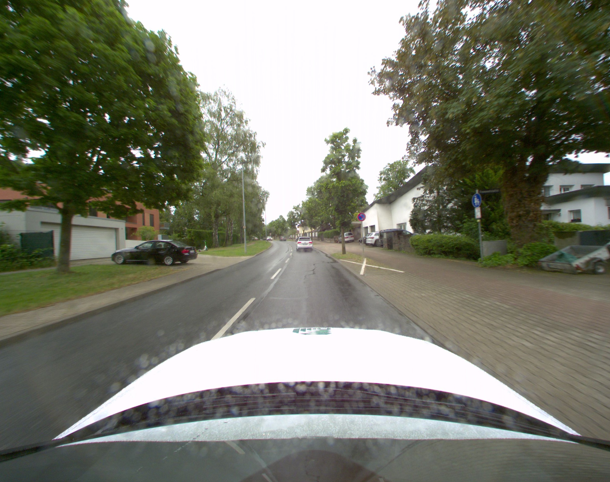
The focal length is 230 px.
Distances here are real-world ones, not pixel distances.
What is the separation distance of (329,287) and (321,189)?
1350 cm

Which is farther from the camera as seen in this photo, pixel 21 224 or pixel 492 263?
pixel 21 224

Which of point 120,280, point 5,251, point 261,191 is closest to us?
point 120,280

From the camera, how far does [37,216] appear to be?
13.4 m

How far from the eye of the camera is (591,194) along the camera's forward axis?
65.9 ft

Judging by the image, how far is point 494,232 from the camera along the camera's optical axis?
14796 millimetres

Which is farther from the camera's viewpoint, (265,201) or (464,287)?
(265,201)

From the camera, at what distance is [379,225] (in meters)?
30.8

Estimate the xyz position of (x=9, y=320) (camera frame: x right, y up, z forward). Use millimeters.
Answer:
(-5398, -1434, 4383)

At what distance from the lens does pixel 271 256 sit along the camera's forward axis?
19.0m

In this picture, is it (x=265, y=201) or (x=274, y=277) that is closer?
(x=274, y=277)

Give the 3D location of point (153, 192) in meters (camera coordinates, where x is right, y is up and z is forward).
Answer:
(-7.07, 2.23, 11.04)

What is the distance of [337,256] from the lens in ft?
56.2

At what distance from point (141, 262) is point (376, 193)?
175 ft

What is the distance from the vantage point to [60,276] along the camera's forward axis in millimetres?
8546

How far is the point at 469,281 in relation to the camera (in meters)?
6.62

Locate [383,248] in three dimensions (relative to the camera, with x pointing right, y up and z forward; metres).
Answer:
(7.41, -0.68, 21.84)

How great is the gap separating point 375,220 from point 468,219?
1713 cm

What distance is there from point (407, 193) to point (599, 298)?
2425 cm

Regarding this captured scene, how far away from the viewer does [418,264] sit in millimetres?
10917

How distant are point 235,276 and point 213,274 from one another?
65.9 inches

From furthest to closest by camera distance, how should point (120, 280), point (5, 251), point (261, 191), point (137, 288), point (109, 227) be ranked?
point (261, 191) → point (109, 227) → point (5, 251) → point (120, 280) → point (137, 288)

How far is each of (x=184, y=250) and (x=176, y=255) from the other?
478 millimetres
